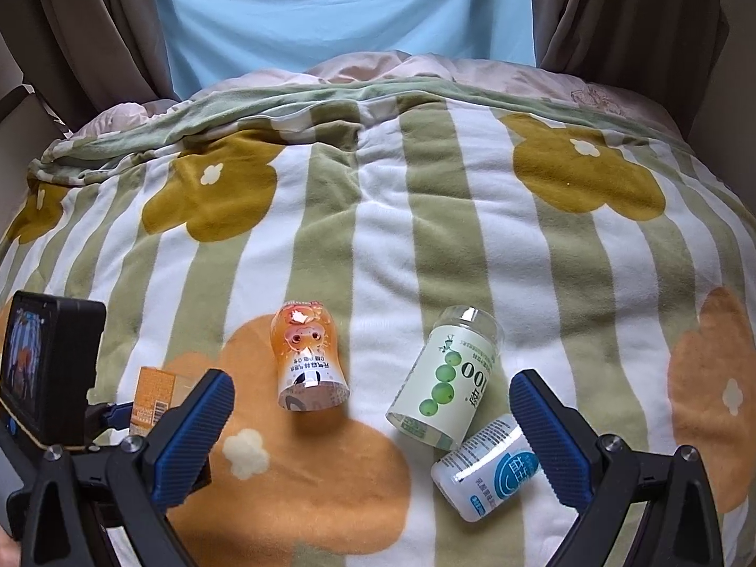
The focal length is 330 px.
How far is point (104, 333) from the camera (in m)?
0.332
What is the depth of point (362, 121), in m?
0.457
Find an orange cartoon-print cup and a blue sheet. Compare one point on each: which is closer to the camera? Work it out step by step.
Orange cartoon-print cup: at (303, 336), depth ≈ 25.7 cm
Blue sheet: at (262, 14), depth ≈ 64.7 cm
Compare the depths: 25.7 < 64.7
Answer: orange cartoon-print cup
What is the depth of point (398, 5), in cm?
64.2
